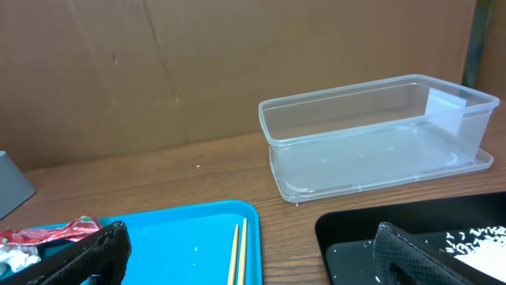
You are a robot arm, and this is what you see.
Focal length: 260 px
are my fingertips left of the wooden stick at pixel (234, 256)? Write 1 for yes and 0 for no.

0

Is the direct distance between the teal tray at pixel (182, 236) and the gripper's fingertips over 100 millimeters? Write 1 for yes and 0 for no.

1

